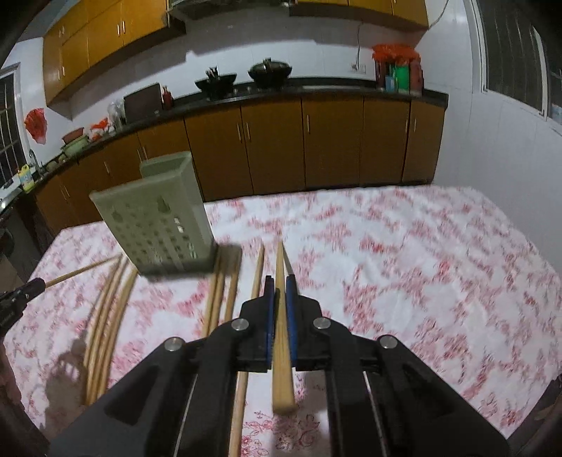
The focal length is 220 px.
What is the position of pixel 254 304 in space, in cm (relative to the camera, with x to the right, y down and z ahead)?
(-1.2, 3.4, 9.3)

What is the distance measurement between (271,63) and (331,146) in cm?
72.1

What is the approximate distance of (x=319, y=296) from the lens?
236 mm

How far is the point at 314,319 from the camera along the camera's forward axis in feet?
0.267

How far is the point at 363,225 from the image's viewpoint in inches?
12.96

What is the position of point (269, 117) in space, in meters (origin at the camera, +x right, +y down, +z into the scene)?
(-0.062, -0.700, 1.232)

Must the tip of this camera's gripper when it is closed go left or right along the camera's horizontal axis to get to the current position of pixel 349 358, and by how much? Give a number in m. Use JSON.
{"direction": "right", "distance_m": 0.021}

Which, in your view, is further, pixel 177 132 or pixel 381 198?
pixel 177 132

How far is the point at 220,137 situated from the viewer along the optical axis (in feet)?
4.216

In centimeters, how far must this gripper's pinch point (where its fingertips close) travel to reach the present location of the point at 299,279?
13.3

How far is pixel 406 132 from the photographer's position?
1.283 m

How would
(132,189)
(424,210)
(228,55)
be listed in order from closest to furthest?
1. (132,189)
2. (424,210)
3. (228,55)

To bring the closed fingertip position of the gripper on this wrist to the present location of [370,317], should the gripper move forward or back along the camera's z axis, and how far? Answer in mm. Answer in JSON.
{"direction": "forward", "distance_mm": 75}

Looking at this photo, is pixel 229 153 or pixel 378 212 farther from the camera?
pixel 229 153

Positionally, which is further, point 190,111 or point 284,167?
point 284,167

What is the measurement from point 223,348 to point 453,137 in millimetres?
1899

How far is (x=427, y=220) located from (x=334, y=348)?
1.194 ft

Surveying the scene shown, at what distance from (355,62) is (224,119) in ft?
4.260

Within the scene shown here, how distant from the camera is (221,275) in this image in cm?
26.7

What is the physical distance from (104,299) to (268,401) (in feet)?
0.913

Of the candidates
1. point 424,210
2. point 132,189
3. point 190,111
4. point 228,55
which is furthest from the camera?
point 228,55

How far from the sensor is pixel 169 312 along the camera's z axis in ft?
0.742

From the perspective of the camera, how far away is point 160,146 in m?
1.265

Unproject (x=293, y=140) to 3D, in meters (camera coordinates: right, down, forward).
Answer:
(0.089, -0.581, 1.336)

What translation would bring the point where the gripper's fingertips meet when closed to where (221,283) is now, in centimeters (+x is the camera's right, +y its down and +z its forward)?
(-7.4, 3.1, 12.6)

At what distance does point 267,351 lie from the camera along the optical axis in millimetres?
67

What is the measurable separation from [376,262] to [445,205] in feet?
0.852
